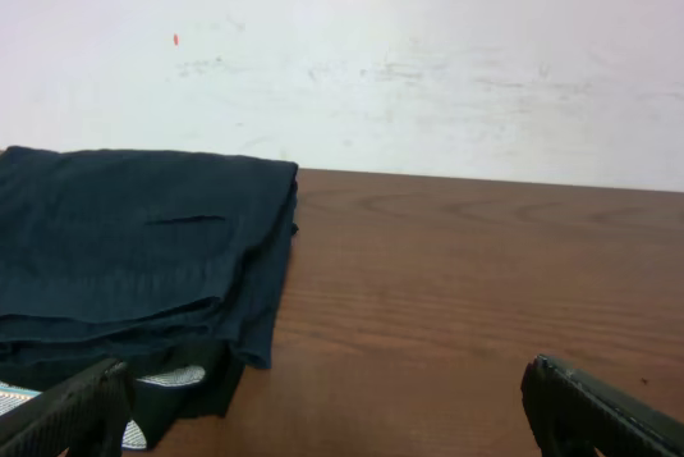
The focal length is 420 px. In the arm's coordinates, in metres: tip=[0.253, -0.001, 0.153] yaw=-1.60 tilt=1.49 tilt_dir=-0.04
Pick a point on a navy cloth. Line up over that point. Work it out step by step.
Navy cloth: at (101, 254)
Where the gripper would land: below the picture
Gap right in the picture ≈ -0.162 m
Gap up in the picture ≈ 0.192 m
Picture right, in the arm's axes = (cos(yaw), sin(yaw)) = (cos(-1.60), sin(-1.60)) = (-0.029, -1.000)
Picture up, in the arm's axes = (-sin(yaw), cos(yaw)) = (1.000, -0.029)
Move = gap right × picture right + gap up × picture up = -0.162 × (-0.029, -1.000) + 0.192 × (1.000, -0.029) = (0.197, 0.156) m
Target = tip + move = (0.253, -0.001) + (0.197, 0.156) = (0.450, 0.155) m
Distance to move = √(0.197² + 0.156²) = 0.251 m
Lined up to begin with (within 0.02 m)? 0.251 ≥ 0.02, so no
